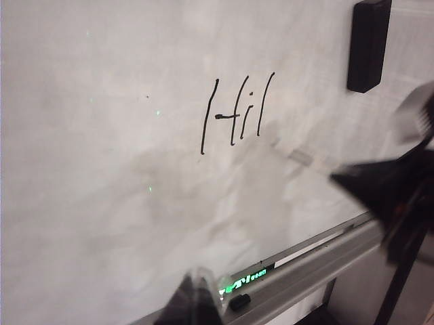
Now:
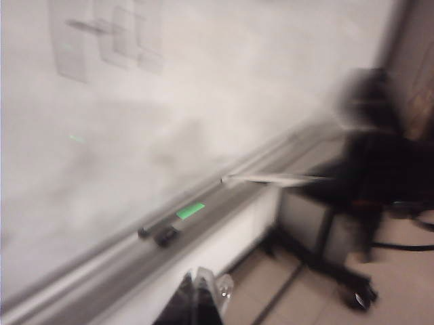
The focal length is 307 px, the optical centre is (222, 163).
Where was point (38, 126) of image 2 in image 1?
[165, 188]
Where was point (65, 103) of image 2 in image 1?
[187, 172]
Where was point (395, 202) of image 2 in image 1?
out of view
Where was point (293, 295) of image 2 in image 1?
out of view
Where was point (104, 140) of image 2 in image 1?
[205, 203]
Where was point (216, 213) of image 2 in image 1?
[277, 283]
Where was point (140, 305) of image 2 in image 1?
out of view
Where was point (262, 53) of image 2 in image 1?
[340, 140]
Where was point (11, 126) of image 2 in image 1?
[148, 186]
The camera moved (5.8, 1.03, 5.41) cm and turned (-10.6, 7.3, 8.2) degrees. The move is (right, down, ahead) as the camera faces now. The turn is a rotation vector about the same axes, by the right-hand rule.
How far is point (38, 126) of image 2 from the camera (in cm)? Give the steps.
Same point in image 1: (165, 188)
Lens distortion: small
Without the rotation = (165, 188) rotated by (10.6, -7.3, -8.2) degrees = (124, 142)
Disparity in x = 124 − 38 = 86 px
Pixels from centre = 124 − 222 = -98 px
Depth = (focal length × move right − pixels from centre × move ahead) / disparity = (307 × 5.8 − (-98) × 5.41) / 86 = (1780.6 − (-530.18)) / 86 = 2310.78 / 86 = 26.9 cm
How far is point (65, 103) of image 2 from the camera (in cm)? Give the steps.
Same point in image 1: (187, 172)
Lens distortion: small
Without the rotation = (187, 172) rotated by (10.6, -7.3, -8.2) degrees = (144, 122)
Disparity in x = 144 − 65 = 79 px
Pixels from centre = 144 − 222 = -78 px
Depth = (focal length × move right − pixels from centre × move ahead) / disparity = (307 × 5.8 − (-78) × 5.41) / 79 = (1780.6 − (-421.98)) / 79 = 2202.58 / 79 = 27.9 cm
